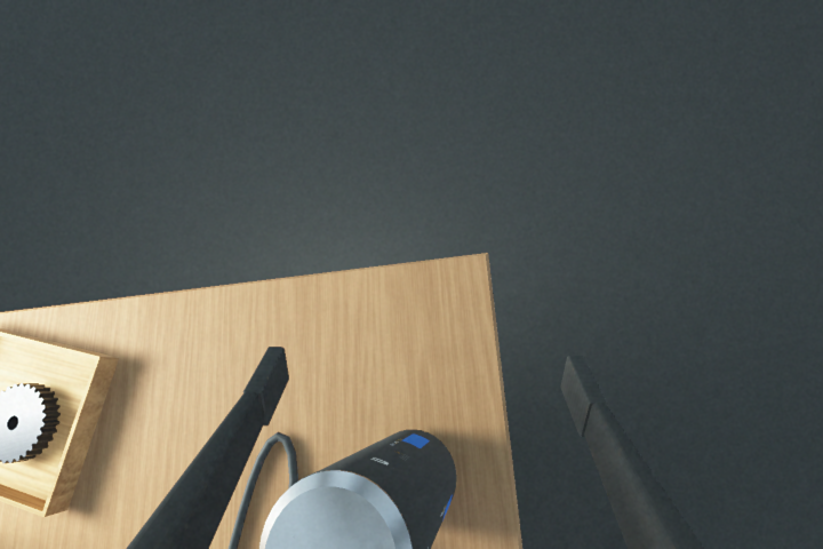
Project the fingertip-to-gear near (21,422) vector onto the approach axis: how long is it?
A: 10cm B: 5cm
A
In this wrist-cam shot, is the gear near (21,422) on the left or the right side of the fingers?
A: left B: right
A
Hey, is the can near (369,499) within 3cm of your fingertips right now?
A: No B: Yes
A
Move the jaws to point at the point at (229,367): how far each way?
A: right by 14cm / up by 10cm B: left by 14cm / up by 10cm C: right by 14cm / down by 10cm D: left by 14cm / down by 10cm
D
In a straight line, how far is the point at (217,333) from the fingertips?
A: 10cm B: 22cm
B
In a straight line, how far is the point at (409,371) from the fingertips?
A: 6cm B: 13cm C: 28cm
B
